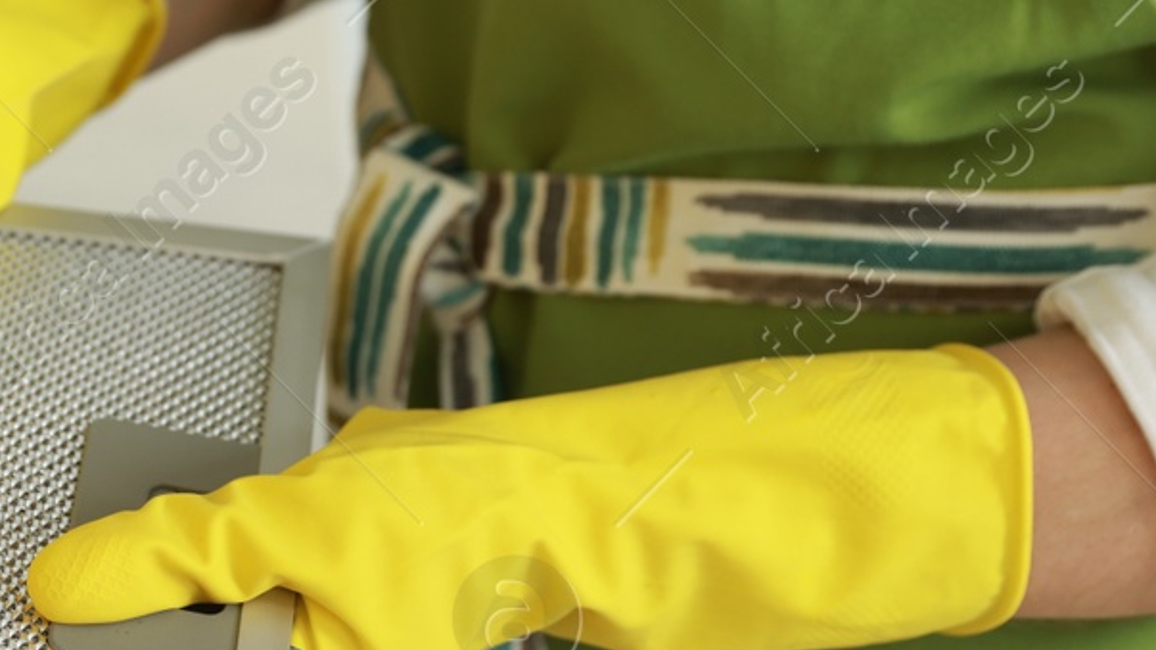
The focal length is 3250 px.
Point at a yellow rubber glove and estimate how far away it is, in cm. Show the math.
Pixel: (599, 522)
Opposite edges: (27, 595), (1022, 476)
Size in pixels = sqrt((1022 - 27)^2 + (595 - 476)^2) = 1002 px
Physical size: about 28.6 cm
Distance = focal length * physical size / size in pixels = 3250 * 28.6 / 1002 = 92.8 cm
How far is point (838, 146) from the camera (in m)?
1.012
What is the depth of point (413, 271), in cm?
108.8
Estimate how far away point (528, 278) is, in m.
1.080
